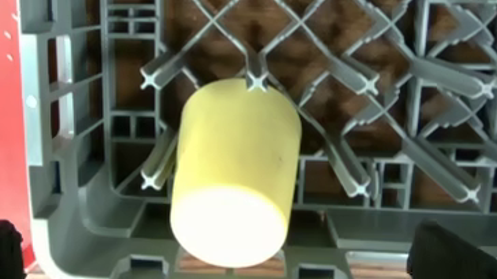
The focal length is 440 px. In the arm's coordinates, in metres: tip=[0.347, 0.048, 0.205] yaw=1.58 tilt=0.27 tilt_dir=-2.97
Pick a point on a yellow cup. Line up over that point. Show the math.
Yellow cup: at (238, 151)
Going straight down, the gripper lands at: (227, 104)
Error right in the picture ~ 0.006 m
Error up in the picture ~ -0.018 m
Picture right, in the arm's axes = (cos(yaw), sin(yaw)) = (cos(1.58), sin(1.58)) = (-0.009, 1.000)
Picture up, in the arm's axes = (-sin(yaw), cos(yaw)) = (-1.000, -0.009)
Move = error right * picture right + error up * picture up = 0.006 * (-0.009, 1.000) + (-0.018) * (-1.000, -0.009) = (0.018, 0.006) m
Target = tip + move = (0.347, 0.048) + (0.018, 0.006) = (0.365, 0.054) m
Length of the move = sqrt(0.018**2 + 0.006**2) = 0.019 m
Lined up before moving (within 0.02 m)? 0.019 < 0.02, so yes
